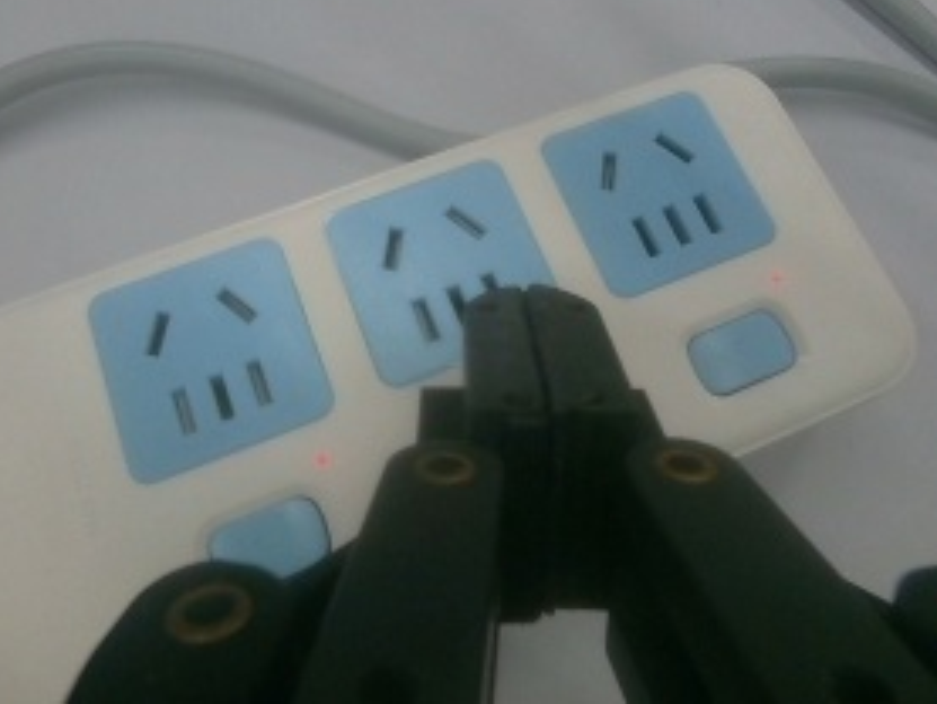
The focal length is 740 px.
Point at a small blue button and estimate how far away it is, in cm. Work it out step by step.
Pixel: (742, 353)
Endpoints: (728, 320), (756, 385)
Span in pixels = √((756 - 728)² + (385 - 320)²) = 71 px
Physical span ≈ 1.2 cm
Distance = focal length × physical span / span in pixels = 740 × 1.2 / 71 = 12.5 cm
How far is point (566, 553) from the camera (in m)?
0.08
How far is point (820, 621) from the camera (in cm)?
5.2
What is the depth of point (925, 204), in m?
0.17
